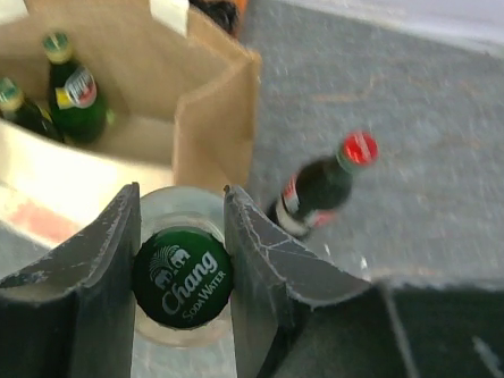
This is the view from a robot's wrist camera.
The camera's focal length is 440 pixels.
Q1. If the picture were gradually cropped from its left side, which of the Coca-Cola bottle at (319, 187) or the green cap at (183, 267) would survive longer?
A1. The Coca-Cola bottle.

Q2. If the picture were gradually cropped from its right side, which of the green cap at (183, 267) or the Coca-Cola bottle at (319, 187) would survive longer?
A2. The green cap.

